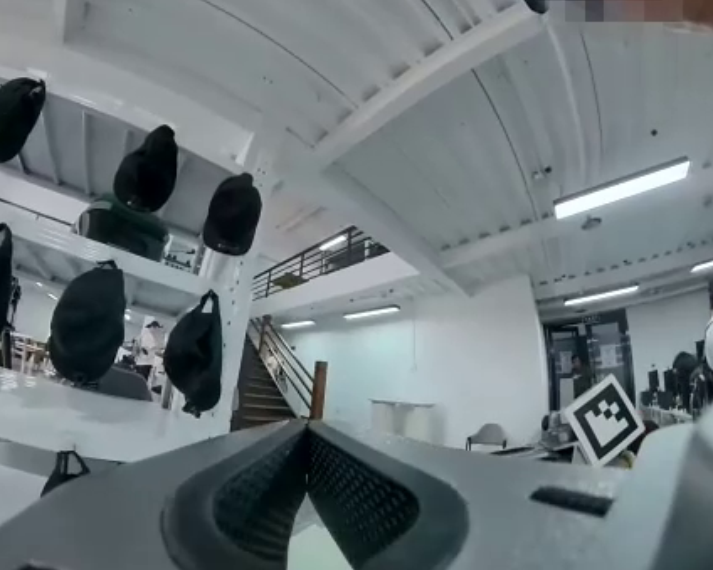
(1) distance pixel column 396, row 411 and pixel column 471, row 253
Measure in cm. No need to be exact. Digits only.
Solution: 257
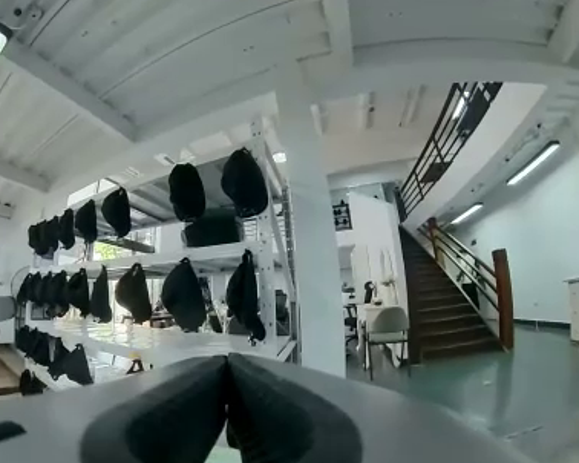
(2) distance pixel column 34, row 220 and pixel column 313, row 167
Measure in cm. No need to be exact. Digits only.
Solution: 404
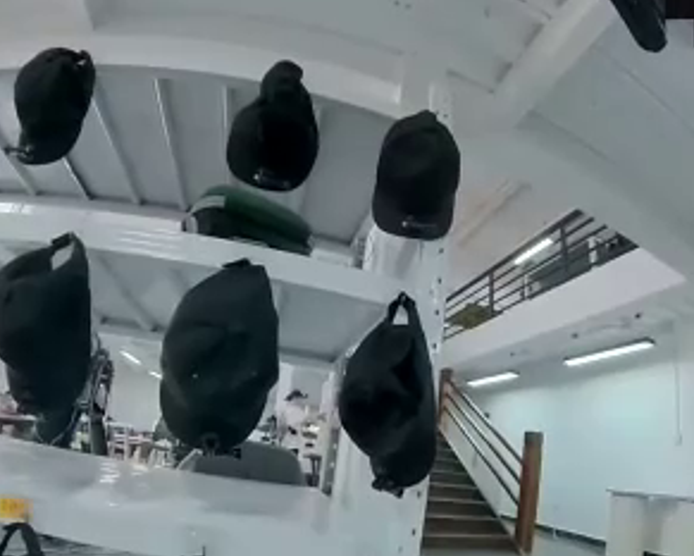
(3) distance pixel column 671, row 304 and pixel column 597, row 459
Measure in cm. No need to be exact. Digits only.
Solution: 193
